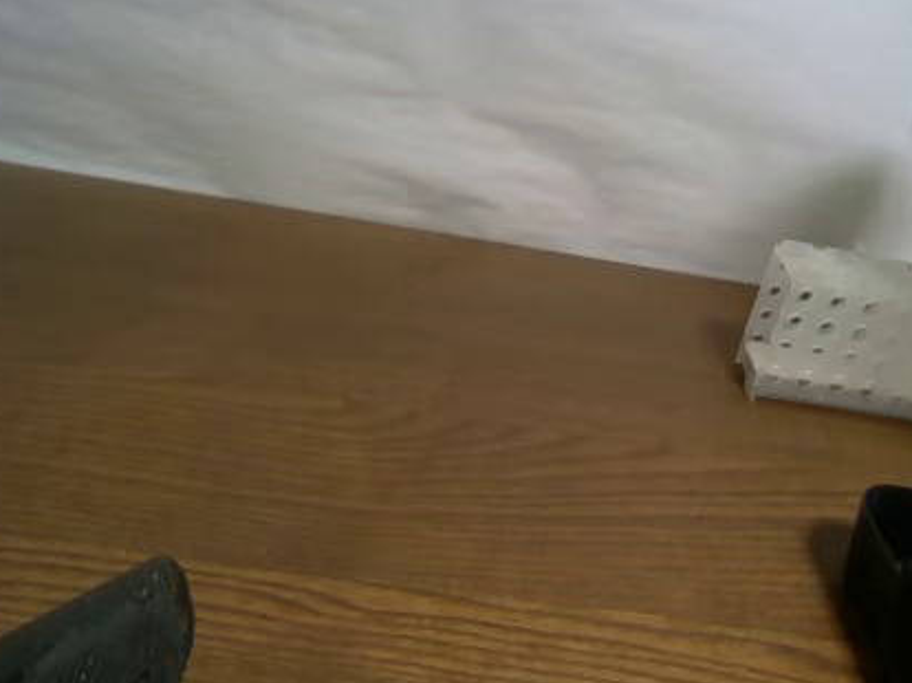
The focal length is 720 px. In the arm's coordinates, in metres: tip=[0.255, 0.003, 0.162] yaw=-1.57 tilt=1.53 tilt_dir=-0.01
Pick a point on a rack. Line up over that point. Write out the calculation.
Rack: pixel (897, 340)
Where the gripper would land: below the image
Error right in the image: about 0.239 m
Error up in the image: about 0.357 m
Image right, in the arm's axes = (cos(yaw), sin(yaw)) = (cos(-1.57), sin(-1.57)) = (0.001, -1.000)
Image up, in the arm's axes = (-sin(yaw), cos(yaw)) = (1.000, 0.001)
Move = error right * image right + error up * image up = 0.239 * (0.001, -1.000) + 0.357 * (1.000, 0.001) = (0.357, -0.239) m
Goal = tip + move = (0.255, 0.003) + (0.357, -0.239) = (0.612, -0.236) m
Distance to move = sqrt(0.357^2 + (-0.239)^2) = 0.430 m
Lined up already (within 0.02 m)? 0.430 >= 0.02, so no
